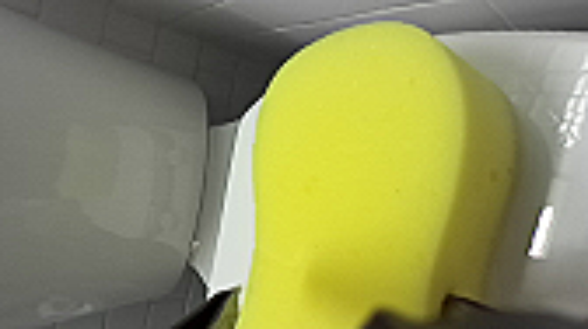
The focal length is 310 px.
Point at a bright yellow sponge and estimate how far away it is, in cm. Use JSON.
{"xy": [383, 166], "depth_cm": 11.7}
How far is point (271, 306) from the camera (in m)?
0.15
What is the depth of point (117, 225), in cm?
37.3
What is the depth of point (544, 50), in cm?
13.2
